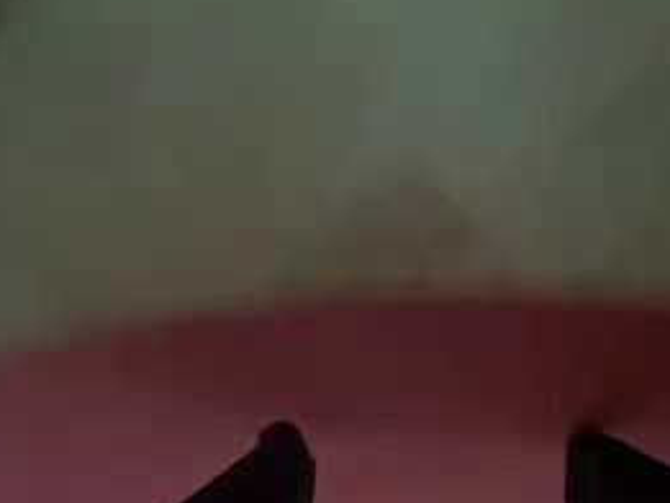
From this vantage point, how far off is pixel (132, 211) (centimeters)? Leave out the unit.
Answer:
16.1
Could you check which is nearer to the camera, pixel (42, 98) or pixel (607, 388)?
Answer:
pixel (42, 98)
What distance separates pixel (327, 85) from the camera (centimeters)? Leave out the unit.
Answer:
16.4
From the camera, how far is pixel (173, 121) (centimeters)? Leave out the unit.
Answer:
16.0
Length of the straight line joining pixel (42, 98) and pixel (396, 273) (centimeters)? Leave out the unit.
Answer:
7.5
